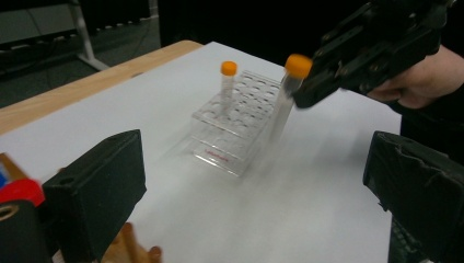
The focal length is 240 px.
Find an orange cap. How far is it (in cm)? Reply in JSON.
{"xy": [299, 64], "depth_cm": 19.5}
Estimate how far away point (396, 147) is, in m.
0.07
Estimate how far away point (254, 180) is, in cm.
32.5
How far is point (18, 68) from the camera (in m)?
1.57
